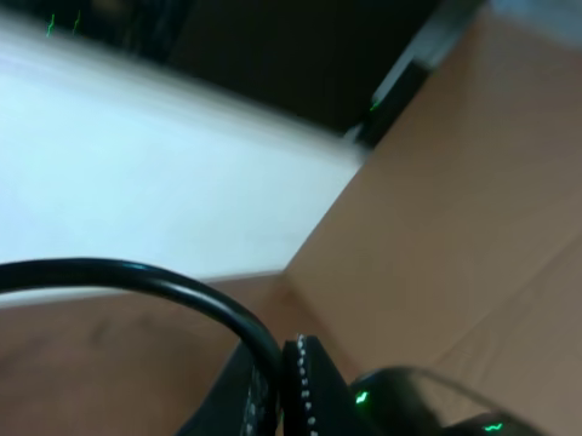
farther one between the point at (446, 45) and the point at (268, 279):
the point at (268, 279)
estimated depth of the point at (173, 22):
50.3 centimetres
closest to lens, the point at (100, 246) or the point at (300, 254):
the point at (100, 246)
